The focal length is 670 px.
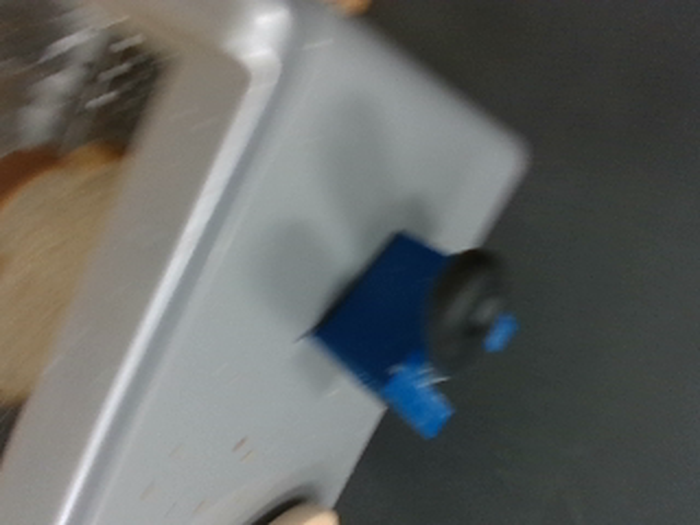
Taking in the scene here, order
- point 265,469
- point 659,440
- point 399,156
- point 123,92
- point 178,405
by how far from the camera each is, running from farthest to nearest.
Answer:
point 659,440, point 123,92, point 265,469, point 399,156, point 178,405

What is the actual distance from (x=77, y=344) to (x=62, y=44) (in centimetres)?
18.1

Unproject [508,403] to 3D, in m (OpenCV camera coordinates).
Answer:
(0.101, 0.098, 0.456)

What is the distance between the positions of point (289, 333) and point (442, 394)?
0.283 m

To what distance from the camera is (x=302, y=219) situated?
0.637ft

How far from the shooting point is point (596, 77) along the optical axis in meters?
0.461

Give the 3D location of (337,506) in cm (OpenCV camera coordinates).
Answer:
(-1.7, 18.8, 51.4)

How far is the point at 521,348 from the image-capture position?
18.00 inches

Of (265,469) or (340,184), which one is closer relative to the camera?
(340,184)

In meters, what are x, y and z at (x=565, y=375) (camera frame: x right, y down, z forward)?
(0.134, 0.076, 0.440)

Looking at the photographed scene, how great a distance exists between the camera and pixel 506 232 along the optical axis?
475 mm

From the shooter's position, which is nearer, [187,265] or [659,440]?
[187,265]

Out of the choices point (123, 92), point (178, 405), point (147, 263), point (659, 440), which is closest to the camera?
point (147, 263)

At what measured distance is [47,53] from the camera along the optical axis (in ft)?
0.971

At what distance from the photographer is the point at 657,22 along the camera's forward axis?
44.6cm

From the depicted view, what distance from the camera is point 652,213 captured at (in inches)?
16.81

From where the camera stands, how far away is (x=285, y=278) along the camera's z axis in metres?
0.203

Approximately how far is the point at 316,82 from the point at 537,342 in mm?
327

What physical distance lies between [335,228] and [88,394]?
0.279 ft

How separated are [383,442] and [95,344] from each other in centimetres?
35.8

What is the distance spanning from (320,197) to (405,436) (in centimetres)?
33.4

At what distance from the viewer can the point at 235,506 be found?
25.4 centimetres

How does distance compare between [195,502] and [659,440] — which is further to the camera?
[659,440]
